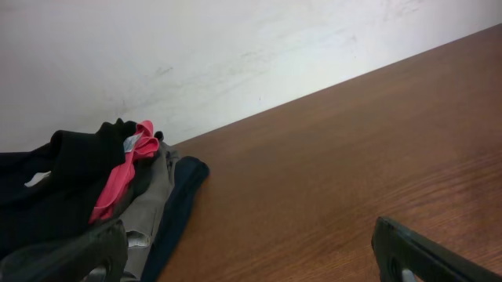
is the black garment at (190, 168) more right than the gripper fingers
No
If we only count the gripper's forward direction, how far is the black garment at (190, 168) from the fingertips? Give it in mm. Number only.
298
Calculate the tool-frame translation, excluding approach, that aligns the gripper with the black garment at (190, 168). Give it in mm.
left: 103, down: 160
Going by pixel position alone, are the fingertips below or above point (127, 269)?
Above
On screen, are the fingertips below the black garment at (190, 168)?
Yes
